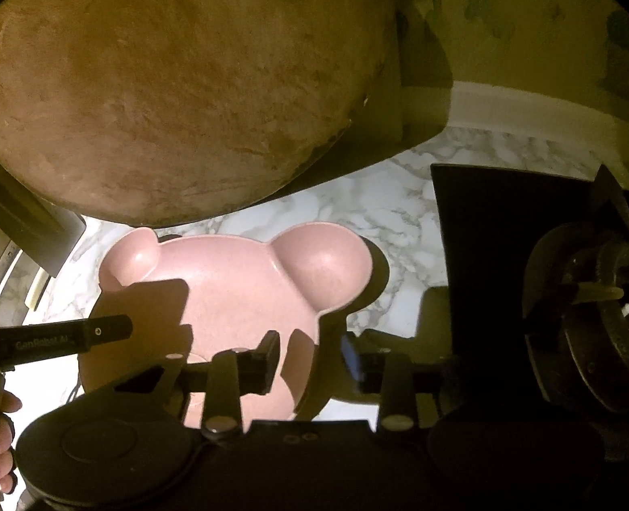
What's the depth to the spot at pixel (284, 65) in mm?

175 mm

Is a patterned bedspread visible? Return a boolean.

false

Where in the image do you see a pink bear-shaped plate, and how far from the camera (in mm)? (Use NOT_FOUND if it's out of view.)

(237, 283), 203 mm

At which pixel can you see a black hob, and how far away, in mm? (Use NOT_FOUND if it's out of view.)

(479, 235), 210 mm

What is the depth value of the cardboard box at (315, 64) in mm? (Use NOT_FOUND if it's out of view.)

NOT_FOUND

